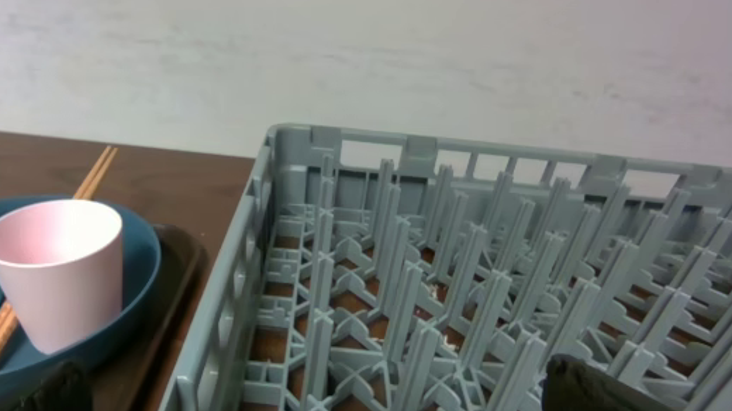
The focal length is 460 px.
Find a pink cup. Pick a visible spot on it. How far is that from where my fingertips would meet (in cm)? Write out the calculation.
Where the fingertips would meet: pixel (305, 397), depth ≈ 9.5 cm
Pink cup: pixel (52, 245), depth ≈ 30.6 cm
Forward = object depth - fingertip depth = 30.6 - 9.5 = 21.1 cm
Right of the fingertips ≈ -17.1 cm
Down from the fingertips ≈ -2.4 cm
Straight-line distance = √(forward² + right² + down²) = √(21.1² + (-17.1)² + (-2.4)²) = 27.3 cm
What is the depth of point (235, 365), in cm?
26.3
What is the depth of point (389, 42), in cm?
53.8
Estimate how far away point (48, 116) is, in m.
0.616
